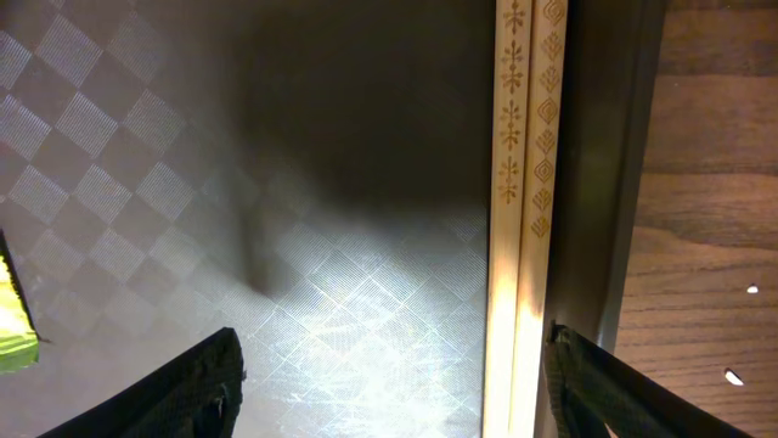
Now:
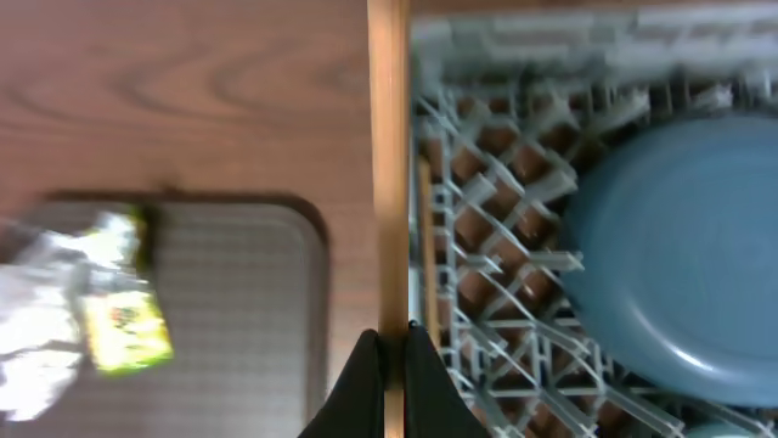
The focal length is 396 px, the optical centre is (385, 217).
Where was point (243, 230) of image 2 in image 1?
out of view
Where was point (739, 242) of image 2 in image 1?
out of view
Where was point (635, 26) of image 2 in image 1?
out of view
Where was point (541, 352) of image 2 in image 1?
out of view
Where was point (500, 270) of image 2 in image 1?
out of view
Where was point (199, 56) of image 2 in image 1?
out of view
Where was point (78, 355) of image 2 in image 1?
out of view
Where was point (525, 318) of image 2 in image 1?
out of view
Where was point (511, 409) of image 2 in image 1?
out of view
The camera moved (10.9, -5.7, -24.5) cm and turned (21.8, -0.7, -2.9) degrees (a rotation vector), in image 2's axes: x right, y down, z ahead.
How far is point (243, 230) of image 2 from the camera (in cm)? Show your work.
Same point in image 1: out of view, so can't triangulate
Depth ≈ 35.3 cm
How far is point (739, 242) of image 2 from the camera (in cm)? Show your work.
Same point in image 1: out of view, so can't triangulate
Depth ≈ 23.4 cm
